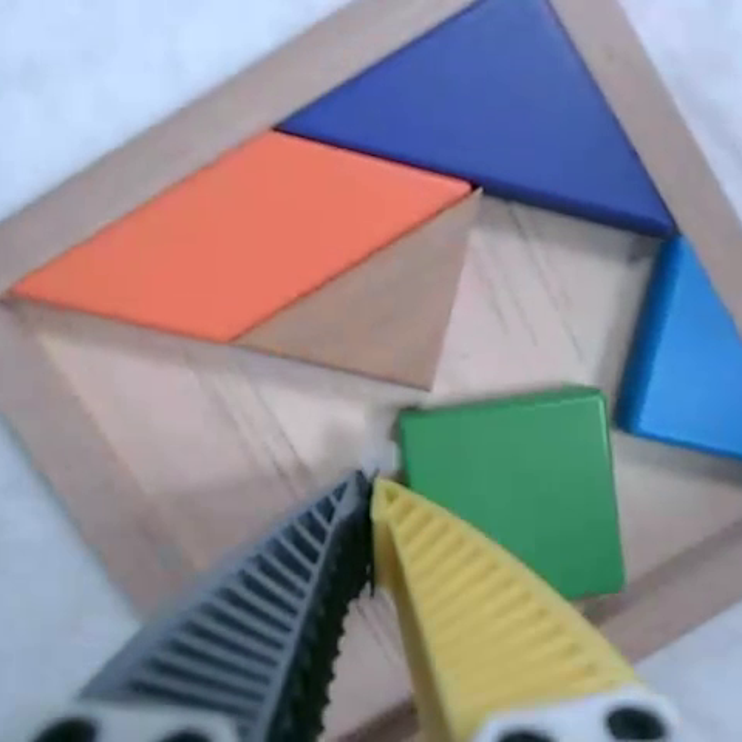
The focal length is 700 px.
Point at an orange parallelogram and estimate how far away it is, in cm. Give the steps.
Pixel: (232, 231)
Edges: (200, 170), (284, 307)
Size in the image = sqrt((284 - 200)^2 + (307 - 170)^2) = 161 px
Physical size: about 2.5 cm
Distance = focal length * physical size / size in the image = 700 * 2.5 / 161 = 10.9 cm
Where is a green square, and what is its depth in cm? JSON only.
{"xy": [512, 479], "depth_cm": 12.0}
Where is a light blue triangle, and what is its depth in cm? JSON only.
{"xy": [697, 371], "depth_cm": 11.7}
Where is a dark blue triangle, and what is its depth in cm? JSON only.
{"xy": [496, 116], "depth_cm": 11.2}
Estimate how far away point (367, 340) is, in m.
0.114
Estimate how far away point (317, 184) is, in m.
0.112
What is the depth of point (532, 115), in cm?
11.2
